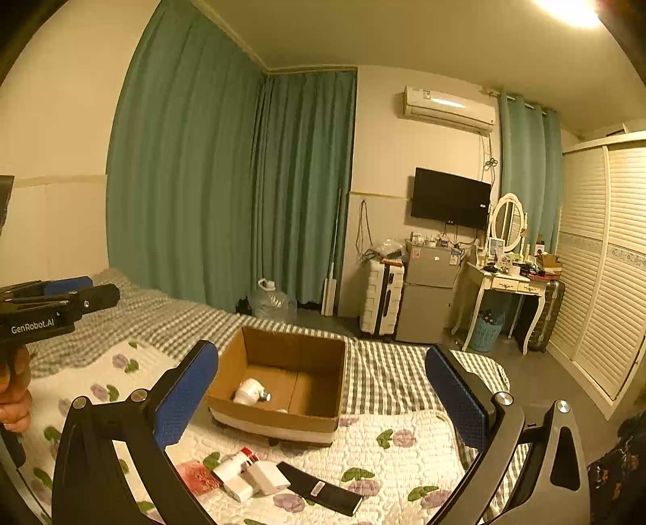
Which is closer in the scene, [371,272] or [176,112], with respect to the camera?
[176,112]

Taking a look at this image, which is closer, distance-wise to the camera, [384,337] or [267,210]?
[384,337]

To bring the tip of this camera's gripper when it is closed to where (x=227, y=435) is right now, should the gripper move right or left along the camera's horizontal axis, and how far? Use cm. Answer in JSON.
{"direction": "left", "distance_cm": 16.7}

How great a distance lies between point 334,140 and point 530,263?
205.1 centimetres

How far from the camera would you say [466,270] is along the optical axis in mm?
1912

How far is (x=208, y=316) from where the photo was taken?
2.221 ft

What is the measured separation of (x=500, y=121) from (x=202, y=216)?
2724 mm

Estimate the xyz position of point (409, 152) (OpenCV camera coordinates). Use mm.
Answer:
(748, -1022, 1887)

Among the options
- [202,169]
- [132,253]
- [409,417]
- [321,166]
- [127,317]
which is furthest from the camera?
[321,166]

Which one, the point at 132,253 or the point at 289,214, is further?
the point at 289,214

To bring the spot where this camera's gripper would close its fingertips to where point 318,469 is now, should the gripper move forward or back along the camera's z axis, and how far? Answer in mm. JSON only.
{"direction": "forward", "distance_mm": 173}

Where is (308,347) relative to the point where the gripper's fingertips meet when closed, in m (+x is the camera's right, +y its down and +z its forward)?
(-0.028, 0.115, 0.347)

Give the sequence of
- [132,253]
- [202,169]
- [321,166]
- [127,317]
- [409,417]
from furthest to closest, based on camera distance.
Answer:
[321,166]
[202,169]
[132,253]
[127,317]
[409,417]

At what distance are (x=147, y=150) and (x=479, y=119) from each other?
2.43m

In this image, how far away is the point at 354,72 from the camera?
5.948 ft

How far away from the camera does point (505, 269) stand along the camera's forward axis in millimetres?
1603

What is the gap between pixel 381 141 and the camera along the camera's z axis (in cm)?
192.4

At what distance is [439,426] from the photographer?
0.36 meters

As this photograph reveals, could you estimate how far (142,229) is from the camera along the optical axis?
1.06 metres

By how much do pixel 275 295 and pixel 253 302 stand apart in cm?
17.3

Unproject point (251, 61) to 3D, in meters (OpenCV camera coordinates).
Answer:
(-0.655, -1.933, 1.622)

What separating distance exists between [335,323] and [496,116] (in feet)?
8.34

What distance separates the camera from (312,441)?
335 mm

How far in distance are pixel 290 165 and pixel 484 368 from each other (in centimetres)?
218.1

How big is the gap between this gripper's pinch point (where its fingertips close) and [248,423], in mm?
305

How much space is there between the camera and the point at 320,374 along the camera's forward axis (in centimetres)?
50.0

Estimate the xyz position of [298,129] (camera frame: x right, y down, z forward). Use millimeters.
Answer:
(-216, -1305, 2046)
